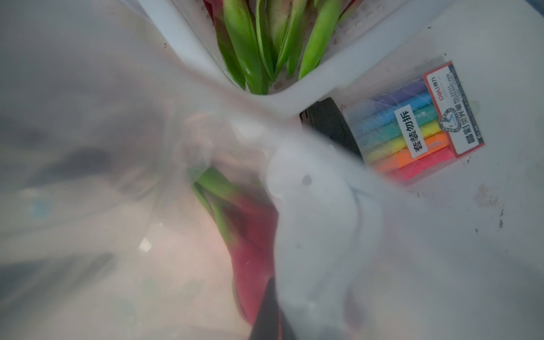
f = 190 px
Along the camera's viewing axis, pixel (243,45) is 15.1 cm out.
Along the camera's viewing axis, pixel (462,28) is 23.0 cm out.
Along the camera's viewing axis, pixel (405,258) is 21.6 cm out.
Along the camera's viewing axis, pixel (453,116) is 21.0 cm out.
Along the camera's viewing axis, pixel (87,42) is 19.8 cm out.
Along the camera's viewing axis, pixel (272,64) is 16.3 cm out.
